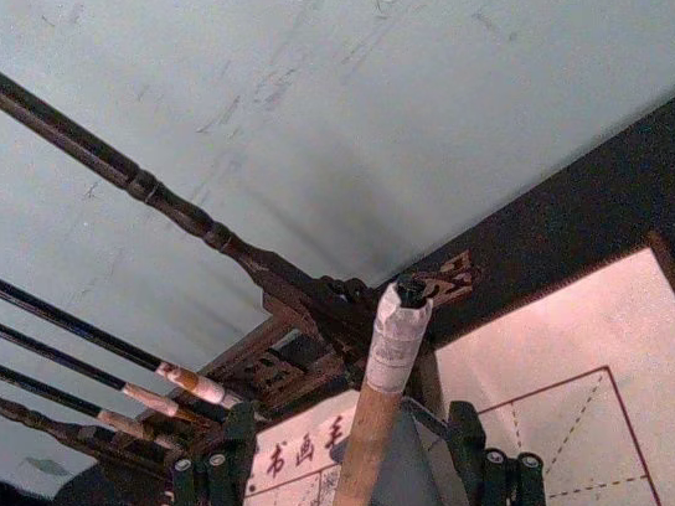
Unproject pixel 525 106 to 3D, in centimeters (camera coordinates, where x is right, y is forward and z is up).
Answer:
(11.5, 30.1, 9.0)

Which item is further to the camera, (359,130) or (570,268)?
(359,130)

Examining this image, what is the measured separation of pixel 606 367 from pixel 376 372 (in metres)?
0.139

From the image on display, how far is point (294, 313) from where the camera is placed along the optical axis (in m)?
0.260

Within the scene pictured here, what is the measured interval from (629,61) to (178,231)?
0.327m

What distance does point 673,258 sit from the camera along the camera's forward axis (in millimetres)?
232

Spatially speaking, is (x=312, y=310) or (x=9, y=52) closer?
(x=312, y=310)

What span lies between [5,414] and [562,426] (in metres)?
0.372

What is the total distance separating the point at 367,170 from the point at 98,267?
257 millimetres

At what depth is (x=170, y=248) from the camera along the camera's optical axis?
0.405 meters

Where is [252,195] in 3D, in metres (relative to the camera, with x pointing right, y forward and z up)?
(-0.063, 0.361, 0.042)

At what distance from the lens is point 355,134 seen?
321mm

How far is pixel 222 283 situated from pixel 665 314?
0.328m

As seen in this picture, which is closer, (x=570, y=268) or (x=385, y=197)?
(x=570, y=268)

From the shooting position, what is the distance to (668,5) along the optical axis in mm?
259

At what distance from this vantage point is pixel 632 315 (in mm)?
230

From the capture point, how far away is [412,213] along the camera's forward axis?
364 mm

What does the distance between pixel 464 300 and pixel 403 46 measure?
16.2 cm

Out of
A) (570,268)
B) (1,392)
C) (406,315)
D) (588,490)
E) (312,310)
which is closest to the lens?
(406,315)

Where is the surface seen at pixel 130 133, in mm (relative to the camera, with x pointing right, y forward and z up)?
(-140, 329, 81)

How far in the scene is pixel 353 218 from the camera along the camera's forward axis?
1.219 feet

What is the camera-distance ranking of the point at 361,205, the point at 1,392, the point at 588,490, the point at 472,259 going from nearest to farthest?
the point at 588,490
the point at 472,259
the point at 361,205
the point at 1,392

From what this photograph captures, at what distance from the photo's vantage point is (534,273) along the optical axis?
0.955 ft
